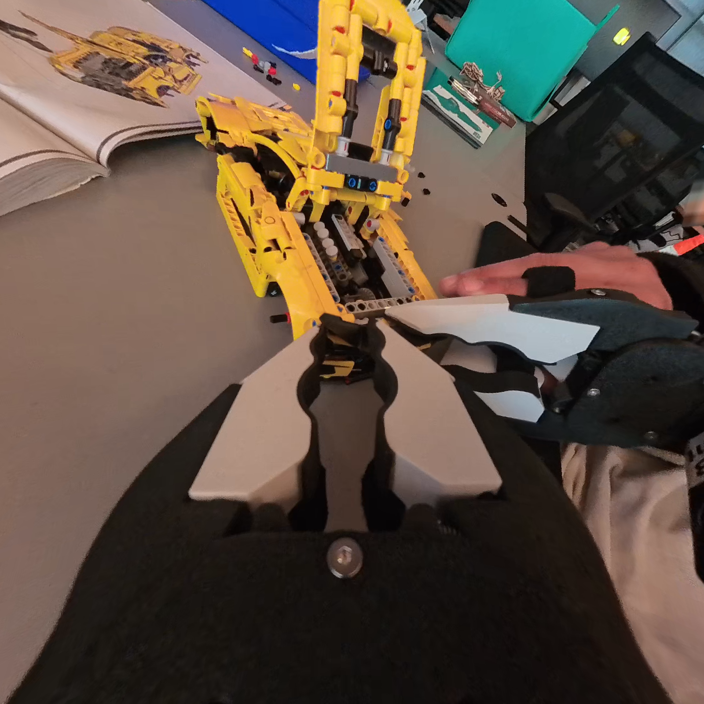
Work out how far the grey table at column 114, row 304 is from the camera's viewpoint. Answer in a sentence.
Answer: The camera depth at the grey table at column 114, row 304 is 161 mm.
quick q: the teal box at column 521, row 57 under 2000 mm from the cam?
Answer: yes
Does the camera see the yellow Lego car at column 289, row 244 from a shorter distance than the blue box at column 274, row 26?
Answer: yes
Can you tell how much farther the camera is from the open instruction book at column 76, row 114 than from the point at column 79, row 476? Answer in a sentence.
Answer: The distance from the camera to the open instruction book at column 76, row 114 minus the distance to the point at column 79, row 476 comes out to 70 mm.
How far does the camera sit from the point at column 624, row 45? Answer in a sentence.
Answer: The point at column 624, row 45 appears at a camera distance of 4273 mm.
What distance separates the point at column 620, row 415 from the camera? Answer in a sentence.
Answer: The camera depth at the point at column 620, row 415 is 155 mm.
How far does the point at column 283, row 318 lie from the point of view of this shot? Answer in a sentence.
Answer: From the lens, the point at column 283, row 318 is about 183 mm away.
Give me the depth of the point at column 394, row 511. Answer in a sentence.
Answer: The distance between the lens and the point at column 394, row 511 is 168 mm.
